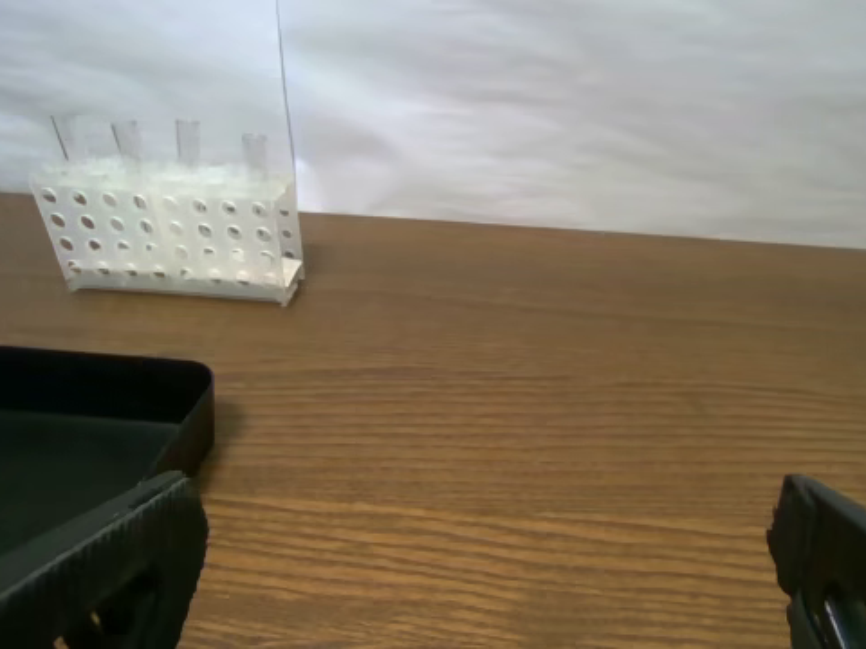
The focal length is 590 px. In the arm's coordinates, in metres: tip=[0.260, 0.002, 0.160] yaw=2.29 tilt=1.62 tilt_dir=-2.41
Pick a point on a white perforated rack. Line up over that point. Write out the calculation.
White perforated rack: at (183, 226)
Spot straight below the gripper: below the picture
Error right in the picture ≈ -0.244 m
Error up in the picture ≈ 0.325 m
Picture right, in the arm's axes = (cos(yaw), sin(yaw)) = (cos(2.29), sin(2.29)) = (-0.659, 0.752)
Picture up, in the arm's axes = (-sin(yaw), cos(yaw)) = (-0.752, -0.659)
Move = error right · picture right + error up · picture up = -0.244 · (-0.659, 0.752) + 0.325 · (-0.752, -0.659) = (-0.084, -0.398) m
Target = tip + move = (0.260, 0.002) + (-0.084, -0.398) = (0.176, -0.396) m
Length of the move = √((-0.084)² + (-0.398)²) = 0.407 m
Lined up before moving (within 0.02 m)? 0.407 ≥ 0.02, so no
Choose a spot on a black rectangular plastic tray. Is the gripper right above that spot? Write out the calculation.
Black rectangular plastic tray: at (46, 426)
Spot straight below the gripper: below the picture
Error right in the picture ≈ -0.256 m
Error up in the picture ≈ 0.169 m
Picture right, in the arm's axes = (cos(yaw), sin(yaw)) = (cos(2.29), sin(2.29)) = (-0.659, 0.752)
Picture up, in the arm's axes = (-sin(yaw), cos(yaw)) = (-0.752, -0.659)
Move = error right · picture right + error up · picture up = -0.256 · (-0.659, 0.752) + 0.169 · (-0.752, -0.659) = (0.042, -0.304) m
Target = tip + move = (0.260, 0.002) + (0.042, -0.304) = (0.302, -0.302) m
Length of the move = √(0.042² + (-0.304)²) = 0.307 m
Lined up (within 0.02 m)? 0.307 ≥ 0.02, so no
